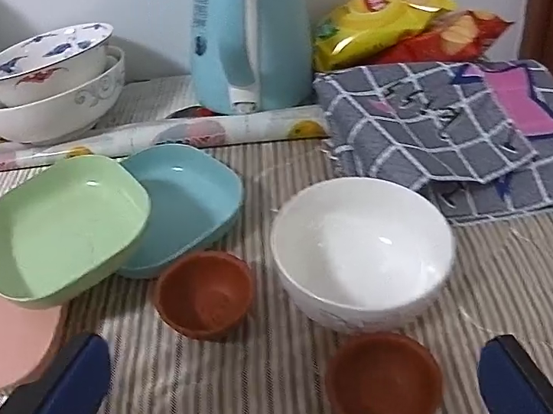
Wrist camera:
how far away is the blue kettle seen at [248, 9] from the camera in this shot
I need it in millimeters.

Estimated at 416mm.

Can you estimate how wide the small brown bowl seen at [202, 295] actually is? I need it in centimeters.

Around 7cm, I'd say.

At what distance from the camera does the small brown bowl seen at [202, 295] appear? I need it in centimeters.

The small brown bowl seen at [202, 295] sits about 34cm away.

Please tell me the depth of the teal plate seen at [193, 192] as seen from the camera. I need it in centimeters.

Around 43cm.

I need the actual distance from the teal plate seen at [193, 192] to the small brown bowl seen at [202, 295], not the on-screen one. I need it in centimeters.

Close to 12cm.

